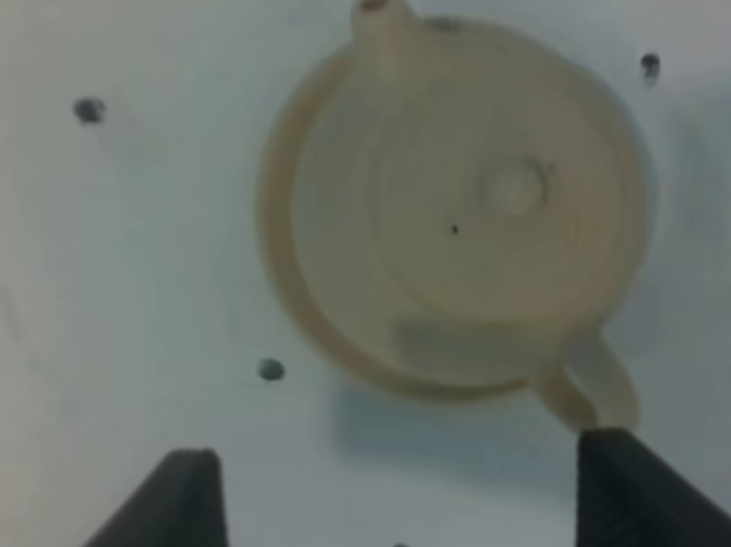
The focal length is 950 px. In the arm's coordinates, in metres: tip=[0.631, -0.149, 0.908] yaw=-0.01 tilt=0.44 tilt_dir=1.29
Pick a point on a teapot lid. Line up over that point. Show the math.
Teapot lid: at (464, 189)
Spot straight below the gripper: (279, 361)
Offset right in the image ~ 0.034 m
Offset up in the image ~ 0.044 m
Image right, in the arm's axes = (cos(yaw), sin(yaw)) = (cos(-0.01), sin(-0.01)) = (1.000, -0.010)
Image up, in the arm's axes = (-sin(yaw), cos(yaw)) = (0.010, 1.000)
Move = offset right * image right + offset up * image up = 0.034 * (1.000, -0.010) + 0.044 * (0.010, 1.000) = (0.034, 0.044) m
New position = tip + move = (0.631, -0.149) + (0.034, 0.044) = (0.665, -0.105) m
Length of the move = sqrt(0.034**2 + 0.044**2) = 0.056 m
Lined up before the move (within 0.02 m)? 0.056 >= 0.02, so no
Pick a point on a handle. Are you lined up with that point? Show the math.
Handle: at (610, 404)
Spot straight below the gripper: (279, 361)
Offset right in the image ~ 0.074 m
Offset up in the image ~ -0.005 m
Image right, in the arm's axes = (cos(yaw), sin(yaw)) = (cos(-0.01), sin(-0.01)) = (1.000, -0.010)
Image up, in the arm's axes = (-sin(yaw), cos(yaw)) = (0.010, 1.000)
Move = offset right * image right + offset up * image up = 0.074 * (1.000, -0.010) + (-0.005) * (0.010, 1.000) = (0.074, -0.006) m
New position = tip + move = (0.631, -0.149) + (0.074, -0.006) = (0.705, -0.155) m
Length of the move = sqrt(0.074**2 + (-0.006)**2) = 0.074 m
Lined up (within 0.02 m)? 0.074 >= 0.02, so no
